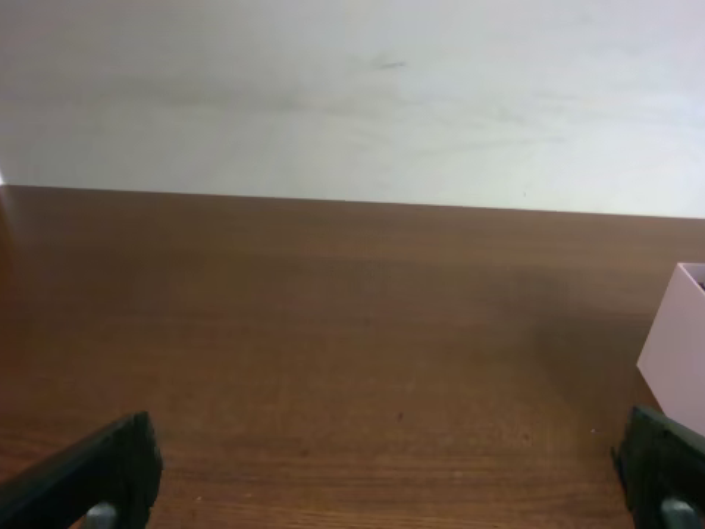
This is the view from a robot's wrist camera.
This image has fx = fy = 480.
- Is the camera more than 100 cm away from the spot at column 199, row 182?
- No.
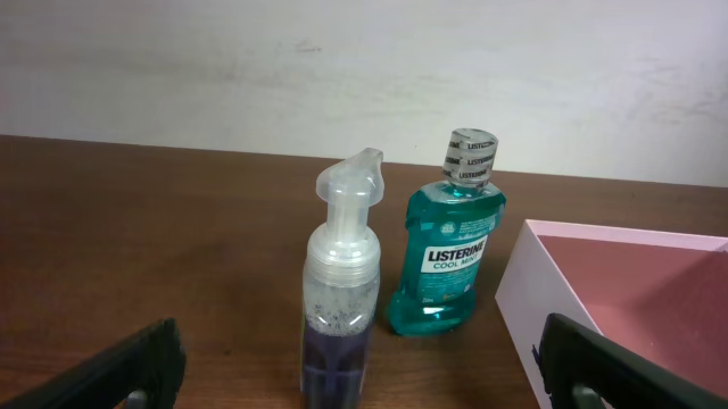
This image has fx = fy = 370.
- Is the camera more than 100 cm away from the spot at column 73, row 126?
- No.
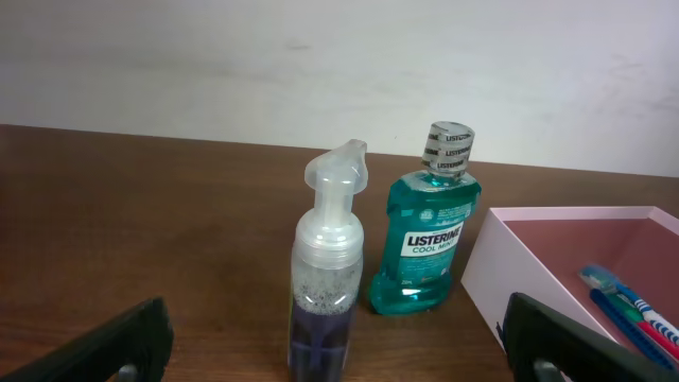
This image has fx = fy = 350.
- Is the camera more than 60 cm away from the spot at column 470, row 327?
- No.
